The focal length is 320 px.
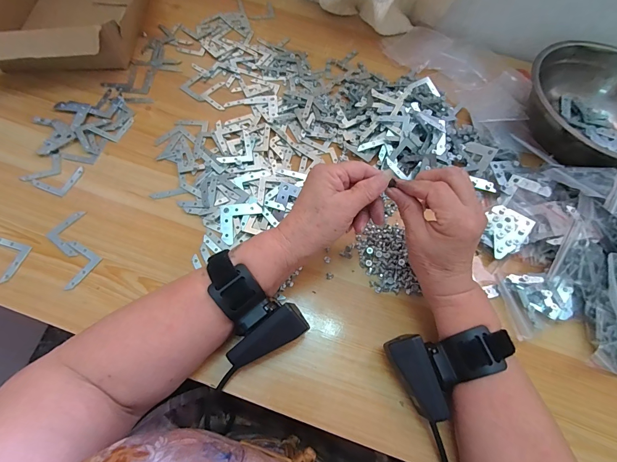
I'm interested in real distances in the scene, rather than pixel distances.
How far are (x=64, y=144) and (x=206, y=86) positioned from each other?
19.7 centimetres

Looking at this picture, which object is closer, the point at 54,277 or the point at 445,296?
the point at 445,296

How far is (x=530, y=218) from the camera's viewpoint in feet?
1.232

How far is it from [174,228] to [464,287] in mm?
298

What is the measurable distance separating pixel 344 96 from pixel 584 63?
0.349 meters

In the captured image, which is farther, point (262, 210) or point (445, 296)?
point (262, 210)

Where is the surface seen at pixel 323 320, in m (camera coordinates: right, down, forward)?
(0.015, 0.090, 0.324)

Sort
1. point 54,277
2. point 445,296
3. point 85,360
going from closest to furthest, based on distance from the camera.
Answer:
point 85,360
point 445,296
point 54,277

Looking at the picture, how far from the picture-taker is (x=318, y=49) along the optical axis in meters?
0.517

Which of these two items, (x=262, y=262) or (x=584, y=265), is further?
(x=584, y=265)

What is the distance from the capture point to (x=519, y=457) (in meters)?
0.233

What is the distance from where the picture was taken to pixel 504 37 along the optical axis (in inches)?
20.60

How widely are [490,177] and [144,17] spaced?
0.591m

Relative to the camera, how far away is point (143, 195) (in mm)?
374

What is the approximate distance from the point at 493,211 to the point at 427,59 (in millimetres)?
278

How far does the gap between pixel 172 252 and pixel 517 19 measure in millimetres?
611

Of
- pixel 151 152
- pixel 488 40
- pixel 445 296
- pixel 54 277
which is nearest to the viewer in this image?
pixel 445 296

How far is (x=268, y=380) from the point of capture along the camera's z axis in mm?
300

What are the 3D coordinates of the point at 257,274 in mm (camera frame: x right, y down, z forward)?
(-42, 36, 265)

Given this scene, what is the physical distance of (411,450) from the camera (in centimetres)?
28.5

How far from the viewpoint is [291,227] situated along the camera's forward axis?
0.886 ft

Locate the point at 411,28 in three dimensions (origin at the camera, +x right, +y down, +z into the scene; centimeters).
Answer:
(17.4, -34.1, 54.2)

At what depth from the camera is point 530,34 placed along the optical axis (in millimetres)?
510
